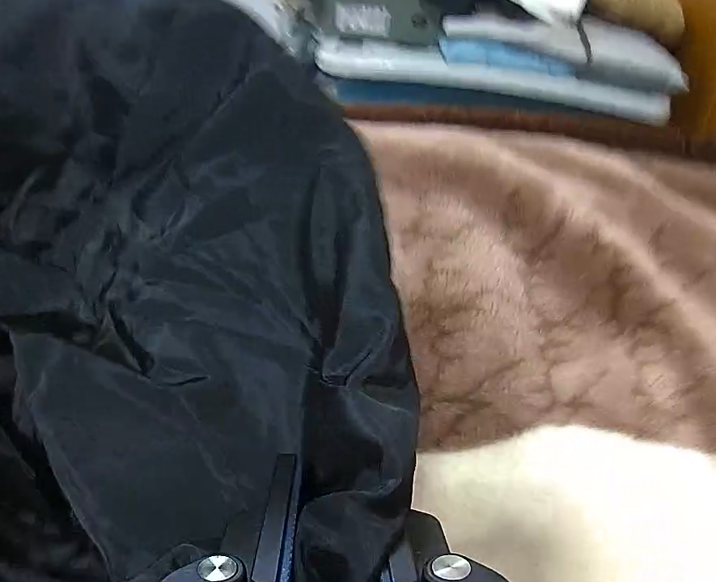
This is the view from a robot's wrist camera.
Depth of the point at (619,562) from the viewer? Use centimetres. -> 17.6
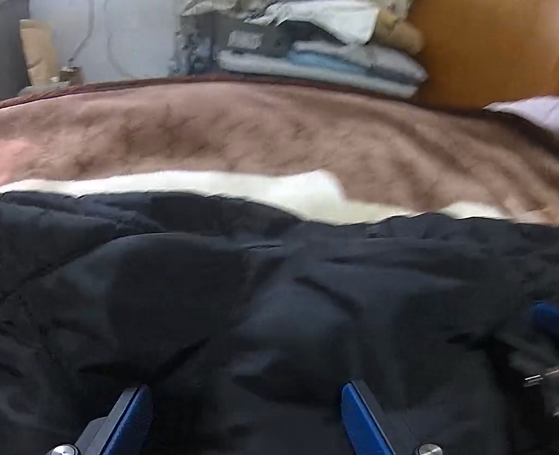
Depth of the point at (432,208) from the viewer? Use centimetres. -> 39.6
